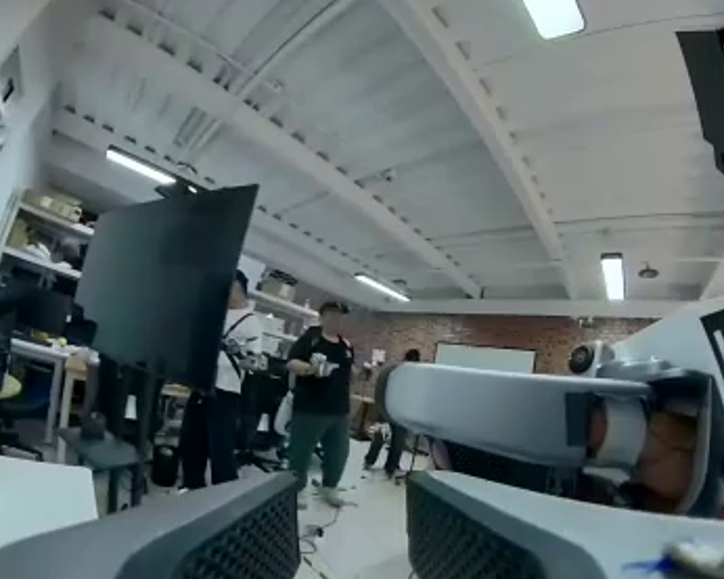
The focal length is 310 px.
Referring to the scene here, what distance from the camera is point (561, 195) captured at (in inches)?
99.57

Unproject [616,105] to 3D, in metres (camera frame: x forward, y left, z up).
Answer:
(1.517, -1.587, 1.215)

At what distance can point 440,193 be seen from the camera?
3033mm

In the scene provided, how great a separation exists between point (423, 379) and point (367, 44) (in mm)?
2194

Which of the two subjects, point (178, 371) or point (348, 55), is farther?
point (348, 55)

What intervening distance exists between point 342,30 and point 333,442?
3.065 m

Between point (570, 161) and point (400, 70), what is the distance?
147.4 centimetres

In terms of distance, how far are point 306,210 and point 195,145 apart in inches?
58.56

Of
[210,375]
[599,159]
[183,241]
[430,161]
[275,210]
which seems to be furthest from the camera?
[275,210]

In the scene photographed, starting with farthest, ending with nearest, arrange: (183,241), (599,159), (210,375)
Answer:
(599,159) > (183,241) > (210,375)

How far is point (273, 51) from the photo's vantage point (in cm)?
182.7

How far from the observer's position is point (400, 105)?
210.2 centimetres

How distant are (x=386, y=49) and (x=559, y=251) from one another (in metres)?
2.682

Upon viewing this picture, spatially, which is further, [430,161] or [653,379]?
[430,161]

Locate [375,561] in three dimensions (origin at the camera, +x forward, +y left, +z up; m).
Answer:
(1.686, -0.066, -1.818)

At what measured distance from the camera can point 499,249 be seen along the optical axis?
377.6 cm

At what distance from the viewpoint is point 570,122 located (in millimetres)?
1791

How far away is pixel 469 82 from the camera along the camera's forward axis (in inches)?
63.70

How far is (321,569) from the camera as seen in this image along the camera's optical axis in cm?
150.9

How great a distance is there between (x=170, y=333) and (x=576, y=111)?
8.488 feet

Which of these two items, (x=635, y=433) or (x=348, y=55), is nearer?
(x=635, y=433)

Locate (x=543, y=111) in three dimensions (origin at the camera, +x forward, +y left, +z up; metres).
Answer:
(1.795, -1.189, 1.220)

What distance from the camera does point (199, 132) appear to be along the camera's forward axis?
2.802m
